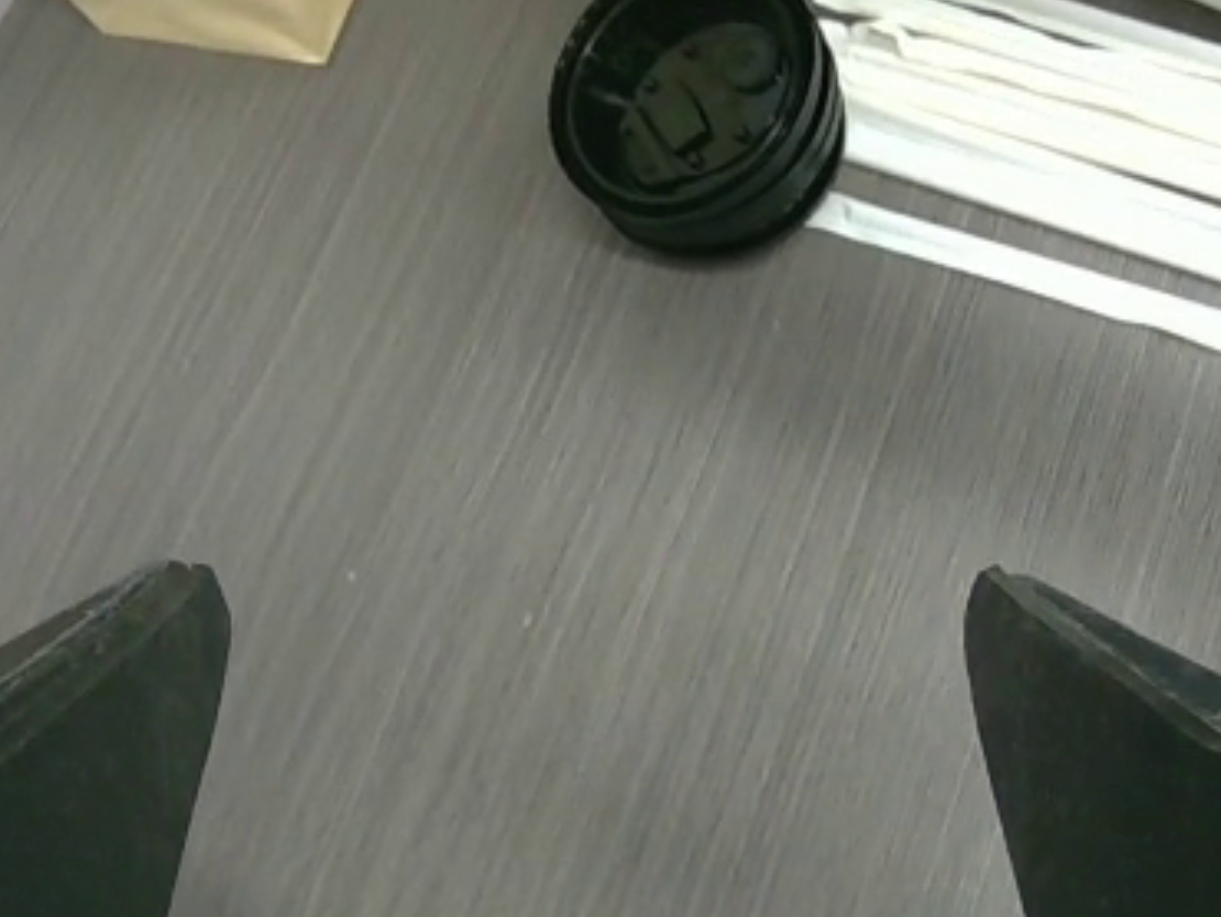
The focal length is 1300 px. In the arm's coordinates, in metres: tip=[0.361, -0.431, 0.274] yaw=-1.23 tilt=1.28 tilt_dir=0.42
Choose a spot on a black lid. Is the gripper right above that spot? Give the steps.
Black lid: at (697, 123)
Spot straight below the gripper: (810, 831)
Gap right in the image ≈ -0.019 m
Gap up in the image ≈ 0.214 m
Image right, in the arm's axes = (cos(yaw), sin(yaw)) = (cos(-1.23), sin(-1.23)) = (0.334, -0.942)
Image up, in the arm's axes = (-sin(yaw), cos(yaw)) = (0.942, 0.334)
Move = gap right × image right + gap up × image up = -0.019 × (0.334, -0.942) + 0.214 × (0.942, 0.334) = (0.195, 0.089) m
New position = tip + move = (0.361, -0.431) + (0.195, 0.089) = (0.556, -0.342) m
Distance to move = √(0.195² + 0.089²) = 0.214 m
Lined up (within 0.02 m)? 0.214 ≥ 0.02, so no
